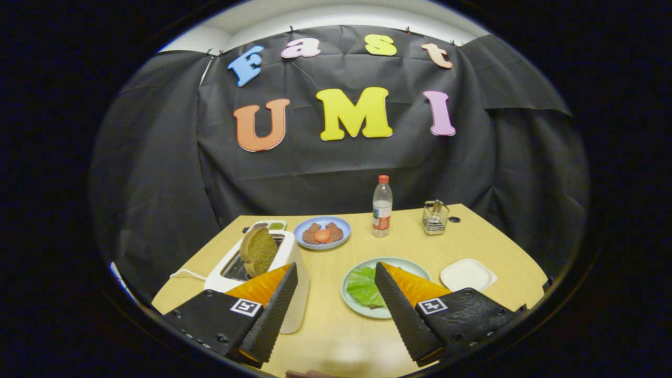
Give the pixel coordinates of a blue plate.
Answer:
(322, 233)

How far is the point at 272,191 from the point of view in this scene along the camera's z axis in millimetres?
814

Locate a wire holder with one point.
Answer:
[435,217]

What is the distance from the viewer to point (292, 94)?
0.674 m

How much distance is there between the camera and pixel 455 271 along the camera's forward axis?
311 mm

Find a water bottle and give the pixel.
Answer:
(382, 207)

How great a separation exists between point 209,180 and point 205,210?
0.194 m

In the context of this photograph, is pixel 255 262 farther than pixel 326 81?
No

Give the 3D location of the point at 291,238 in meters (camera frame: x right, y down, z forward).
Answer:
(-0.091, 0.097, 0.292)

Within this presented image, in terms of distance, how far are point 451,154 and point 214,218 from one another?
56.18 inches

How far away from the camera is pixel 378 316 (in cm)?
21.9

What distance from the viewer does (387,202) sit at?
1.661ft

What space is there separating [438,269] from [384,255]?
0.167 meters

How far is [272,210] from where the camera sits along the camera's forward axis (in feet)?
2.767

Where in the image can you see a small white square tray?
(467, 274)

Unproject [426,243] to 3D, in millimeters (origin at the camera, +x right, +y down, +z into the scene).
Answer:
(276, 187, 475)

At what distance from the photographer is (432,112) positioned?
697 mm

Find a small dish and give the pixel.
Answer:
[271, 225]

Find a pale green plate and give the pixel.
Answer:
(407, 266)

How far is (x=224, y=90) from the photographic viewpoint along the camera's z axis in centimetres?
60.8

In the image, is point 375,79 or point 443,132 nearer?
point 375,79

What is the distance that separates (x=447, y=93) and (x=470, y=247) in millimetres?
903
